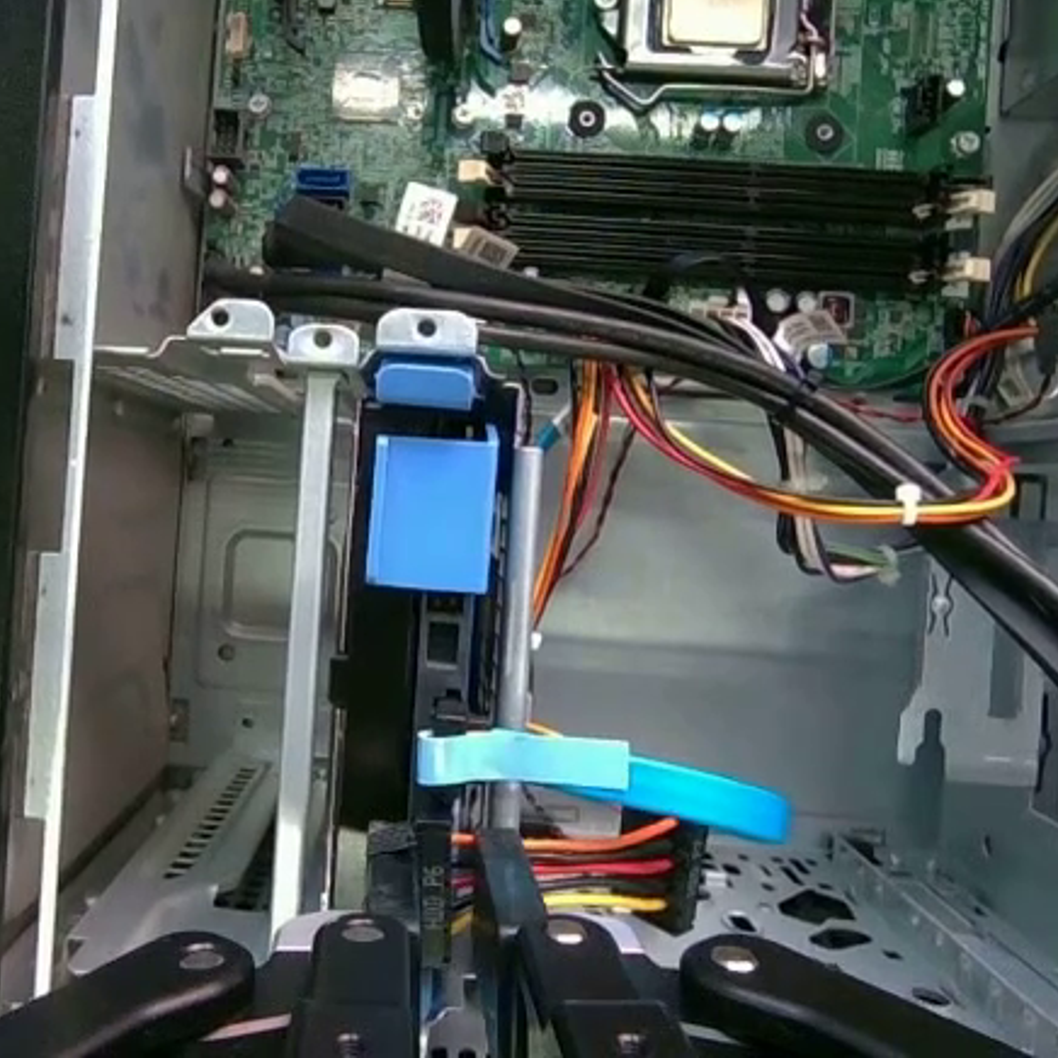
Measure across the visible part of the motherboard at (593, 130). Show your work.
True size ~ 24.2 cm
Edges: (213, 119), (985, 142)
Size in the image = sqrt((985 - 213)**2 + (142 - 119)**2) = 772 px
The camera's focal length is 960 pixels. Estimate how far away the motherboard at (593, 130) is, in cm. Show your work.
Depth = focal length * true size / size in the image = 960 * 24.2 / 772 = 30.1 cm
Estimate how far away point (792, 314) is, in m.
0.291
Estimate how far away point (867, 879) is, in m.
0.280
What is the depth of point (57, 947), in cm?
16.3
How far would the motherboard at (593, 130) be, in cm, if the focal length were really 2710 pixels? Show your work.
Depth = focal length * true size / size in the image = 2710 * 24.2 / 772 = 85.0 cm
